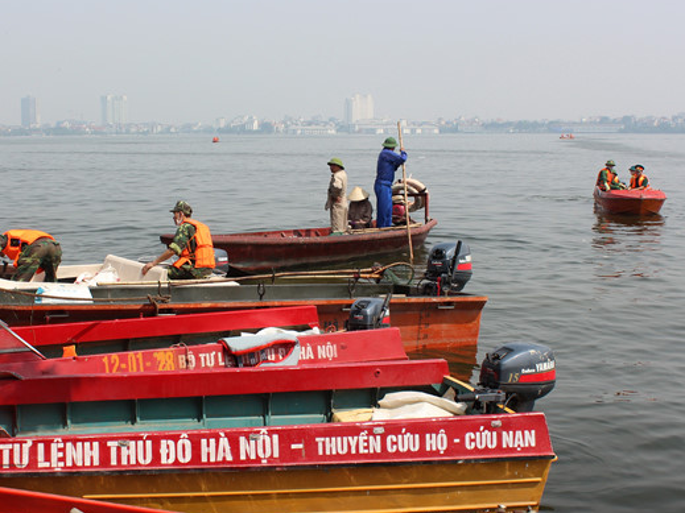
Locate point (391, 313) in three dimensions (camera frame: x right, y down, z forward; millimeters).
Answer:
(643, 751, 10697)

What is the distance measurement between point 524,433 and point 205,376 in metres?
2.68

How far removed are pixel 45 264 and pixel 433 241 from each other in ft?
47.8

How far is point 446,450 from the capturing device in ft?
20.7

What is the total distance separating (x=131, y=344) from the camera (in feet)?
30.1

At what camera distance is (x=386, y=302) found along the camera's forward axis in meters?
9.47

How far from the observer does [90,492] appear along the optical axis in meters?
5.81

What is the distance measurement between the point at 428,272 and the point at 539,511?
14.9ft

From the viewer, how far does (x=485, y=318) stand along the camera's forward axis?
1432cm

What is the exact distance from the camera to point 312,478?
615cm

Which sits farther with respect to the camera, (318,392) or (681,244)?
(681,244)

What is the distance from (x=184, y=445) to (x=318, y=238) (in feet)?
37.2

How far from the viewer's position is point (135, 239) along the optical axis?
24.2m

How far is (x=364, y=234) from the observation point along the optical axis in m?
17.9

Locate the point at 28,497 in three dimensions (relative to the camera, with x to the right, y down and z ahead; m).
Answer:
(-1.89, 1.46, 4.78)

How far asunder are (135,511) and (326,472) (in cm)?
181

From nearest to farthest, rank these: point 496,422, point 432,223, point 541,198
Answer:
point 496,422, point 432,223, point 541,198

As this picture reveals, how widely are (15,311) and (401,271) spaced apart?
5.50 m

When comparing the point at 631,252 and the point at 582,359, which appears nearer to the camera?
the point at 582,359

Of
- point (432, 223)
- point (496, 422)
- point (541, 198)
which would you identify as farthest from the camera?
point (541, 198)

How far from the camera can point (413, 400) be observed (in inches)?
273

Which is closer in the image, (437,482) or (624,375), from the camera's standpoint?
(437,482)

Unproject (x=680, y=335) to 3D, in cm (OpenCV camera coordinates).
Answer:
(549, 129, 1338)
